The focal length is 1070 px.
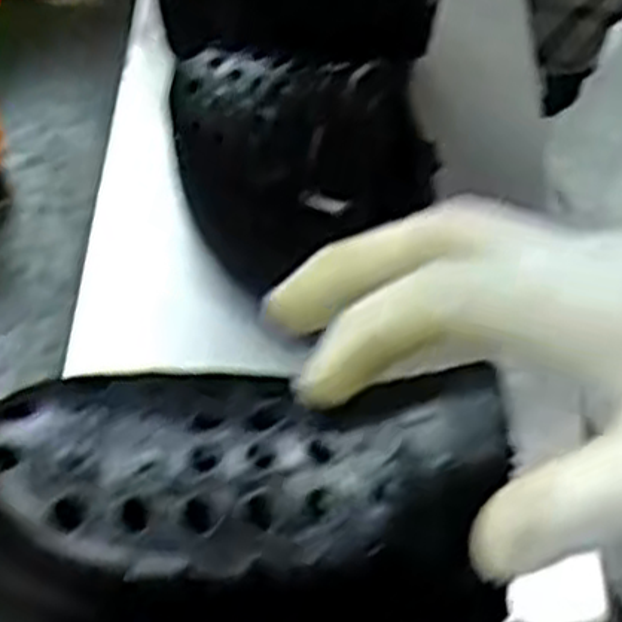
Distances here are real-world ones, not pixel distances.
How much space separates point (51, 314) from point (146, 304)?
84 millimetres

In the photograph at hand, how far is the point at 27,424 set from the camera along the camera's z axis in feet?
0.915

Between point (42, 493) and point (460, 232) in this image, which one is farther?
point (460, 232)

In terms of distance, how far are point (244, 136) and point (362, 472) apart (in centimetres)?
25.9

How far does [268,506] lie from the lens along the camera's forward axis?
0.262 metres

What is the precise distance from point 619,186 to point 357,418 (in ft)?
2.224

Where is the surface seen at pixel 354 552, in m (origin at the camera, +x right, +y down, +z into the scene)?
(0.011, 0.060, 0.262)

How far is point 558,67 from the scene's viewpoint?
1115 mm

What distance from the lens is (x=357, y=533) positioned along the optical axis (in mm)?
262

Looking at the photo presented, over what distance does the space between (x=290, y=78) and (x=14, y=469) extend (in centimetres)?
27.1

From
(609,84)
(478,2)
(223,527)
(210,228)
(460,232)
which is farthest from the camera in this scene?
(609,84)

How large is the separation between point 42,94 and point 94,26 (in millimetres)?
83

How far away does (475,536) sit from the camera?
245mm

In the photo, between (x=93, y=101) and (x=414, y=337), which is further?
(x=93, y=101)

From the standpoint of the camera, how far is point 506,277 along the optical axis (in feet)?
0.884

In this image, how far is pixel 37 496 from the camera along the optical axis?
0.873ft

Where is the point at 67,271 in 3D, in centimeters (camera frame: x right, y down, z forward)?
(-12.5, -2.0, 55.2)

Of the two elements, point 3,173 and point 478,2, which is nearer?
point 3,173

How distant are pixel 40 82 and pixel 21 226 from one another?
11.7 cm

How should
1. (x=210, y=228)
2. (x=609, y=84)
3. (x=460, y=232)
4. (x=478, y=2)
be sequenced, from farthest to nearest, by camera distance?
1. (x=609, y=84)
2. (x=478, y=2)
3. (x=210, y=228)
4. (x=460, y=232)

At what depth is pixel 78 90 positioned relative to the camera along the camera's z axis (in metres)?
0.661

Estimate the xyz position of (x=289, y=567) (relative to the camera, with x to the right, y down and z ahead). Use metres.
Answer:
(-0.005, 0.064, 0.263)

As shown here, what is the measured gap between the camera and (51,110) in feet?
2.119
